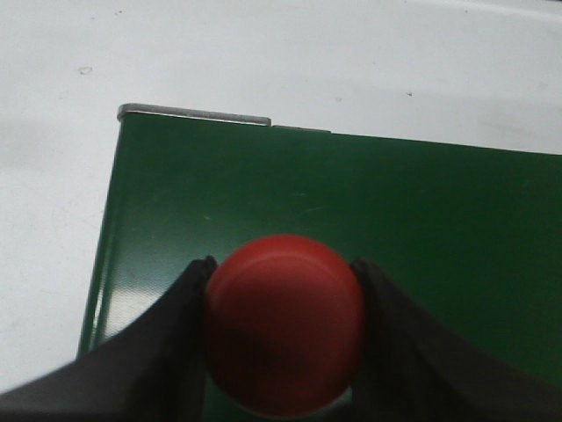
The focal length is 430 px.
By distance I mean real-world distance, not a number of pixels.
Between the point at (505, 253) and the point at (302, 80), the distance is 18 centimetres.
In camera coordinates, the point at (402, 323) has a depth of 9 centimetres.
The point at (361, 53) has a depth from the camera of 33 centimetres.
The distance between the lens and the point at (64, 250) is 27 centimetres.
